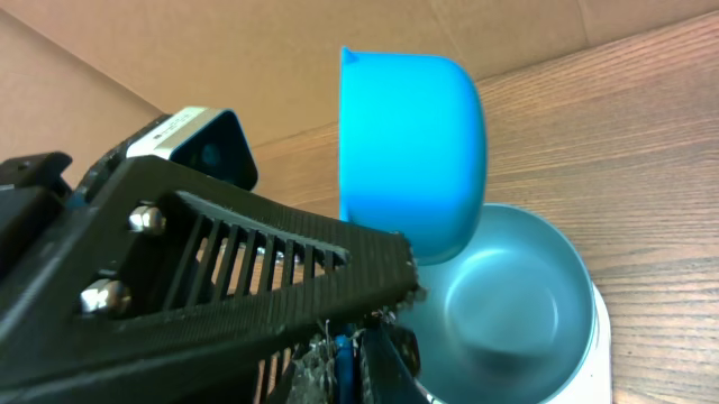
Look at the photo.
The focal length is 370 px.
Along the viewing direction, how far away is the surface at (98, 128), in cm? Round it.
73

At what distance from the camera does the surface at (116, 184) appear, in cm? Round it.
9

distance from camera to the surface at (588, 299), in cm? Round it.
26

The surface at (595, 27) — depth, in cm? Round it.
41

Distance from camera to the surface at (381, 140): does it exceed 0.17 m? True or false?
False

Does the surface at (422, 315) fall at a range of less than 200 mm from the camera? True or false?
False

